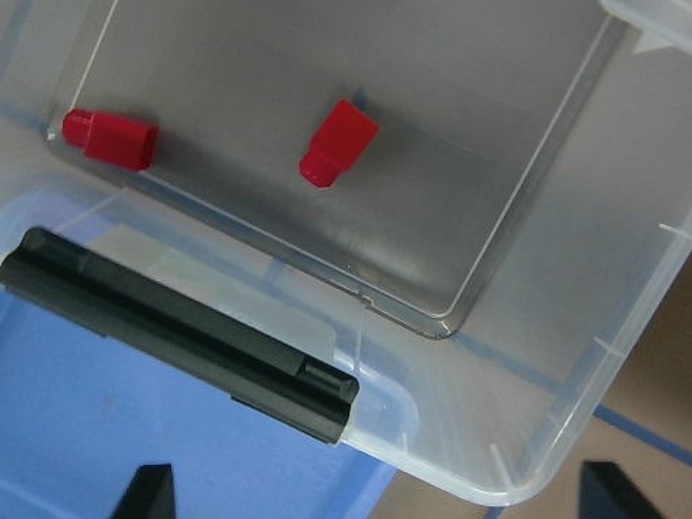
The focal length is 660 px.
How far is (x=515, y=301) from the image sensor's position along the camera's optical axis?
1.550 feet

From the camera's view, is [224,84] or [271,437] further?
[271,437]

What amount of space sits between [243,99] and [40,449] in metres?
0.313

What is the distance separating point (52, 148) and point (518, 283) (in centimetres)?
34.6

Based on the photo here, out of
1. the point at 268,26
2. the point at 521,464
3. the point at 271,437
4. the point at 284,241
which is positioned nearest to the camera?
the point at 521,464

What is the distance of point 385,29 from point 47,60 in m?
0.235

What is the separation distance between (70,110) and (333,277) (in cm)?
21.9

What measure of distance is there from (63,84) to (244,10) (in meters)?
0.137

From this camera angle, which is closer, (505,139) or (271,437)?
(505,139)

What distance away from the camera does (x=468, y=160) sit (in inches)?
18.28

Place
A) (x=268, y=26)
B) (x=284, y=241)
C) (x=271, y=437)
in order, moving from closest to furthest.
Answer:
1. (x=268, y=26)
2. (x=284, y=241)
3. (x=271, y=437)

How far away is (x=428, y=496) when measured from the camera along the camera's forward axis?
0.524 metres

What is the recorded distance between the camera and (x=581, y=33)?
446mm

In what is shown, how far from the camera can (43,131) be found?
1.503 feet

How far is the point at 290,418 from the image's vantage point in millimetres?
319

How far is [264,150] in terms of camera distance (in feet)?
1.513

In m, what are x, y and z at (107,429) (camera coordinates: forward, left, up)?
(0.509, 0.183, -0.131)

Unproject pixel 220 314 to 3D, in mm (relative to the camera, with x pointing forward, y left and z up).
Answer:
(320, 61, -27)

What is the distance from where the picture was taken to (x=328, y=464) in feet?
1.696

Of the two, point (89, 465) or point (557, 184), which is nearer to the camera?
point (557, 184)

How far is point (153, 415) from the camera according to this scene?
507 millimetres

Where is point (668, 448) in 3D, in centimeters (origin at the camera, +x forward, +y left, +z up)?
(51.6, -24.6, -14.4)

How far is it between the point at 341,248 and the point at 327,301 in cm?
4.2
